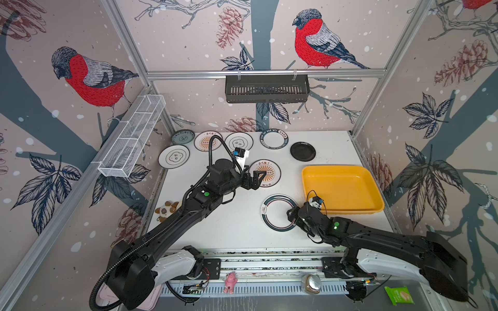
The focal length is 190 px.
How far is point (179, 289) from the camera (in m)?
0.71
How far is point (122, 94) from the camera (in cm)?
81.6
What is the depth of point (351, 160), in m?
1.10
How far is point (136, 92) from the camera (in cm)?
92.0
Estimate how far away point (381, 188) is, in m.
1.01
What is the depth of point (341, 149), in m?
1.15
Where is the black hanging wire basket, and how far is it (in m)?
(255, 88), 1.073 m
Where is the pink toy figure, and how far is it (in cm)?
(231, 279), 69.5 cm
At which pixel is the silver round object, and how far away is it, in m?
(311, 283), 0.623 m
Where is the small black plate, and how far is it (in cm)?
(303, 151), 112.4 cm
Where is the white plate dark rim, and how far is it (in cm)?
(173, 156), 111.2 cm
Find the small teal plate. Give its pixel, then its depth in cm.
(182, 136), 121.4 cm
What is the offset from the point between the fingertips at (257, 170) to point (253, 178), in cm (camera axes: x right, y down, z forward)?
-1.3, 1.9, -9.7
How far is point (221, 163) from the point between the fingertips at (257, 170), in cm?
20.7
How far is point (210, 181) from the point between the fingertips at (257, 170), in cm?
22.8
